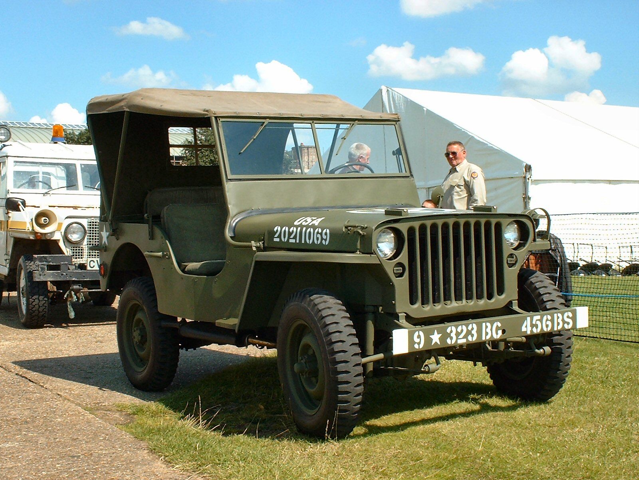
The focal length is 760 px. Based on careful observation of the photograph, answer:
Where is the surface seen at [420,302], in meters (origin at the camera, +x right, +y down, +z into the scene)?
(0.56, 0.35, 4.18)

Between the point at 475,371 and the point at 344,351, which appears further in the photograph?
the point at 475,371

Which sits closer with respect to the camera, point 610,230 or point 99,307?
point 99,307

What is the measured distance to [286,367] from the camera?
178 inches

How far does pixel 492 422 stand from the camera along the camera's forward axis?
15.4 ft

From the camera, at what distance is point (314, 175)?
221 inches

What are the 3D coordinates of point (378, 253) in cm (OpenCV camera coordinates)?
(32, 7, 405)

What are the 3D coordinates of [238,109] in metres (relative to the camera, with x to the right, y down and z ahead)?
(-0.60, -0.97, 5.60)

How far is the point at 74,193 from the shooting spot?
10359 mm

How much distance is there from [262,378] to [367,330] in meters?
2.00

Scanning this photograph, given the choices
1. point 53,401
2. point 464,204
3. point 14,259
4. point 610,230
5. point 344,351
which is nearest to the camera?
point 344,351

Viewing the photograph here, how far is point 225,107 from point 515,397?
2928mm

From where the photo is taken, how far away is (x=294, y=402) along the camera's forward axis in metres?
4.46

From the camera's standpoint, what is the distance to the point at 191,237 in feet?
19.9

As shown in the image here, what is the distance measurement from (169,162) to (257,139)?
1636 millimetres

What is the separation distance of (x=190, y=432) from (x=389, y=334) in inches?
52.2

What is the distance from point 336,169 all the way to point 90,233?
5204 millimetres

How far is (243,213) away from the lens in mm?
5191

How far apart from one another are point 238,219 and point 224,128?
2.38 ft

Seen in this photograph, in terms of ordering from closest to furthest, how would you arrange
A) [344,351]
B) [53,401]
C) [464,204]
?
[344,351] < [53,401] < [464,204]

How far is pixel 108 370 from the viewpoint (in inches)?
270

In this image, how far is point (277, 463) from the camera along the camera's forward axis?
3857mm

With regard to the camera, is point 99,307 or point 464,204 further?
point 99,307
